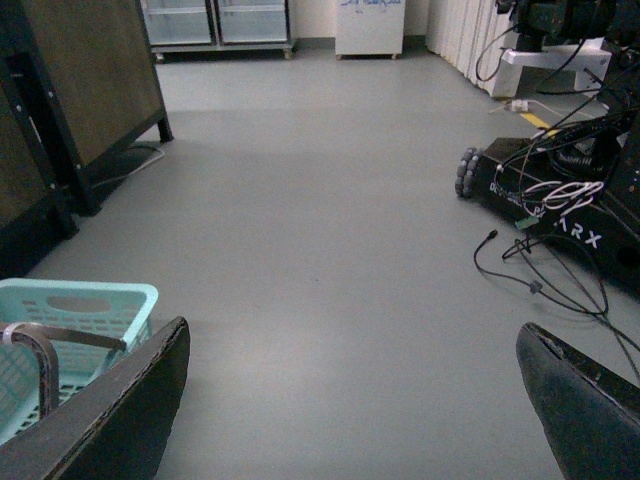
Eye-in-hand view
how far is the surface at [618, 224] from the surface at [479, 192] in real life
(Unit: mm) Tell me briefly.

Around 395 millimeters, point to point.

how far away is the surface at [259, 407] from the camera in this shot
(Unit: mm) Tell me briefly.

It's about 671 millimeters away.

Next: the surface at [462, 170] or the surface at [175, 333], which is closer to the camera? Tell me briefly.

Looks like the surface at [175, 333].

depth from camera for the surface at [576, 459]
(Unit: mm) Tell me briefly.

It's about 80 millimeters away.

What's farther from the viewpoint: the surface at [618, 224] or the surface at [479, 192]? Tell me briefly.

The surface at [479, 192].

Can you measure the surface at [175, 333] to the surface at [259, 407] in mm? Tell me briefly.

roughly 639 millimeters

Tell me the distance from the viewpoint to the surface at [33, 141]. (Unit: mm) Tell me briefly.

Looks like 1002 millimeters.

